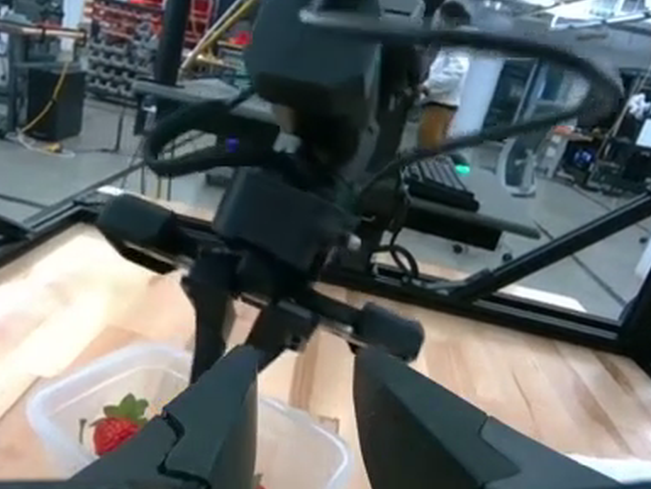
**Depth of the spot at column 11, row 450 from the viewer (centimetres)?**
31.3 centimetres

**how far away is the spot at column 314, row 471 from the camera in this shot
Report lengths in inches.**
13.2 inches

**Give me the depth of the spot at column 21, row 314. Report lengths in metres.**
0.447 metres

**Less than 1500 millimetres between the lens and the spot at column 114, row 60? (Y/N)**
N

